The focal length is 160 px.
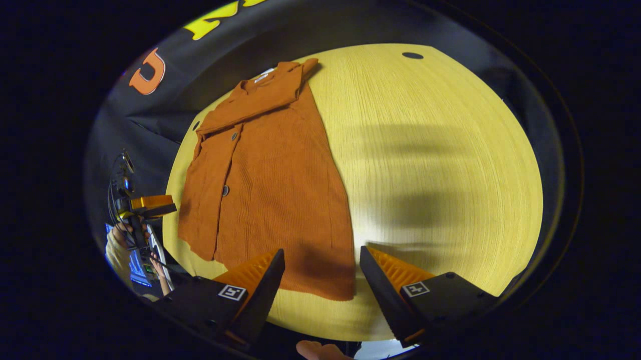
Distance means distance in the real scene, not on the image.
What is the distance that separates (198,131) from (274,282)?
18.77 inches

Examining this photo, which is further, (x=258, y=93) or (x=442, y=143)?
(x=258, y=93)

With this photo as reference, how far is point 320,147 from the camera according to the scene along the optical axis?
201 mm

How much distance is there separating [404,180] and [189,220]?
17.62 inches

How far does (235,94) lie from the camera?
40.2cm

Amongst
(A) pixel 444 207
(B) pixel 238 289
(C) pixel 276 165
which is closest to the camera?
(B) pixel 238 289

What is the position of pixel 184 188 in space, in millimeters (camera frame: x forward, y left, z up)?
(356, 416, -15)

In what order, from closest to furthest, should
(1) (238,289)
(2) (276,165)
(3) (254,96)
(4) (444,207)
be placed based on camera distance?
(1) (238,289)
(4) (444,207)
(2) (276,165)
(3) (254,96)

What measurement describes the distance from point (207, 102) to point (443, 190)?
91.1 cm

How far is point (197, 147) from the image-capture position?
1.161 ft

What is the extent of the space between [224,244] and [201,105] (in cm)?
77.7

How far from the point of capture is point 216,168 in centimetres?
28.4

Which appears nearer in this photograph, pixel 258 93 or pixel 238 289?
pixel 238 289

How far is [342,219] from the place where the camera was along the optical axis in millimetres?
162

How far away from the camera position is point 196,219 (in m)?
0.273

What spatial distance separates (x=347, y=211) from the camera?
16.4cm

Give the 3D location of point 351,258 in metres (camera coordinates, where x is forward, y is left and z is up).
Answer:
(0.145, -0.030, -0.086)

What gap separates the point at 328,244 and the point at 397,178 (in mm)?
108

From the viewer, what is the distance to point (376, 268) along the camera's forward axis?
10.1 centimetres

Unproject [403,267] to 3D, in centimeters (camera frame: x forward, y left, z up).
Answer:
(9.1, -6.0, -6.9)

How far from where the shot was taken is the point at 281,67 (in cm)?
33.8

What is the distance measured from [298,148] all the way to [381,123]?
118mm

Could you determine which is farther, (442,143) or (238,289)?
(442,143)
